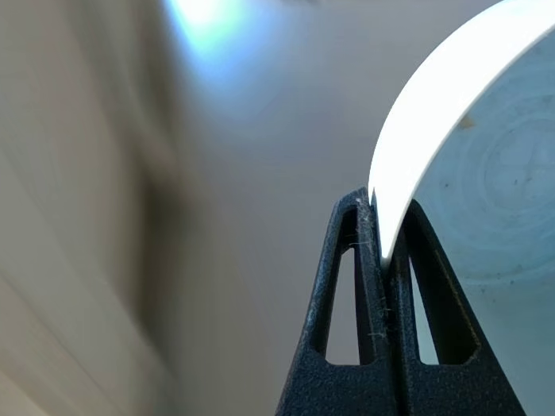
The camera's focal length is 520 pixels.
please estimate depth for the spot at (291, 143)
(in centimetres) A rough figure will do. Number only.
Answer:
47
please estimate depth for the spot at (285, 310)
(in centimetres) A rough figure will do. Number only.
Answer:
36
please estimate depth for the spot at (550, 331)
(in centimetres) A rough figure will do. Number only.
Answer:
17
please estimate depth for the spot at (271, 135)
(in centimetres) A rough figure will do. Number only.
Answer:
47
